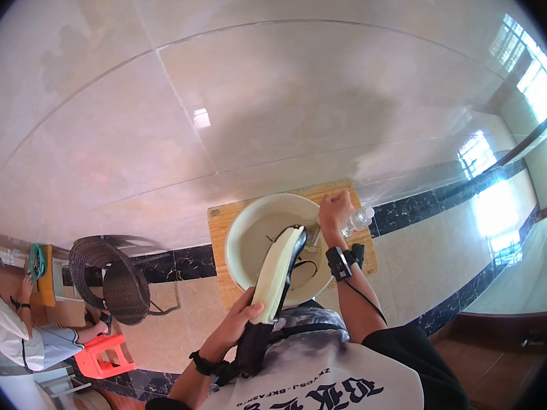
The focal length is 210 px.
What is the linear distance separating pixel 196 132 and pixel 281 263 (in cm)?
30.5

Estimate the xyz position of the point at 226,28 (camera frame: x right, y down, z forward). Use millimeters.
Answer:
(-59, -232, 199)

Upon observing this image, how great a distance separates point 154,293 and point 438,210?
273.9 cm

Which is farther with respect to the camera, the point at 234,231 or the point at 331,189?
the point at 331,189

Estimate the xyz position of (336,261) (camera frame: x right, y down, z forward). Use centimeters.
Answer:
(12.8, 11.6, 40.7)

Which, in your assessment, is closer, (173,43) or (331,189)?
(173,43)

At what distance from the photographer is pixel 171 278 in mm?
1448

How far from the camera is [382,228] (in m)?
1.567

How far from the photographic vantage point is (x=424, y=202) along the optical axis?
66.89 inches

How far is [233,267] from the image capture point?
2.064 feet

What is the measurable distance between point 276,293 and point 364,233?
554mm

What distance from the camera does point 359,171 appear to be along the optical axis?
32.26 inches

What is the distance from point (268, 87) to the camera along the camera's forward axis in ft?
1.076

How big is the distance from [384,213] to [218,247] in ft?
4.718

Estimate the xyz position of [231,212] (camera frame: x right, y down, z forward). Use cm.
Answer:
(-16.3, 2.9, 80.9)

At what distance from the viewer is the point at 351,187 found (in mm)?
864

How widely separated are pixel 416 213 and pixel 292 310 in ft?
5.551

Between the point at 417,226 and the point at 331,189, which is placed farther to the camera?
the point at 417,226

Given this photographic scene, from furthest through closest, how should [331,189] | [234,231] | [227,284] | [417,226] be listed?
[417,226], [331,189], [227,284], [234,231]

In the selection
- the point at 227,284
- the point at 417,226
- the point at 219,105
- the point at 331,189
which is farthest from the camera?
the point at 417,226

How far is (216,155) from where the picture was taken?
0.490 metres

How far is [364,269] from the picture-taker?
73.7cm

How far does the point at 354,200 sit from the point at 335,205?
14.77 inches
